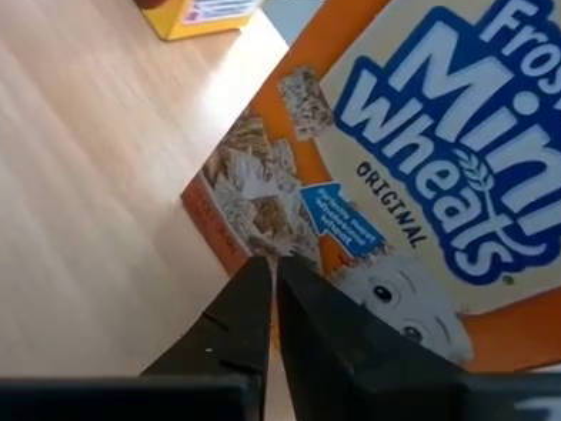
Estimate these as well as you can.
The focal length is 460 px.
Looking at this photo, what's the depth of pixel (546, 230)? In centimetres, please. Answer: Roughly 7.6 centimetres from the viewpoint.
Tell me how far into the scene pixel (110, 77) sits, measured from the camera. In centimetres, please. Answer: Somewhere near 14.1 centimetres.
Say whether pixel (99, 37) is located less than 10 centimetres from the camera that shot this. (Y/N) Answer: N
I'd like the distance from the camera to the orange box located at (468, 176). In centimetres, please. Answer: It's 8.2 centimetres away.
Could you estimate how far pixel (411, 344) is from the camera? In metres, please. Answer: Close to 0.069 metres.
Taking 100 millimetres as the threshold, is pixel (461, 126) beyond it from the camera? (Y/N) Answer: N
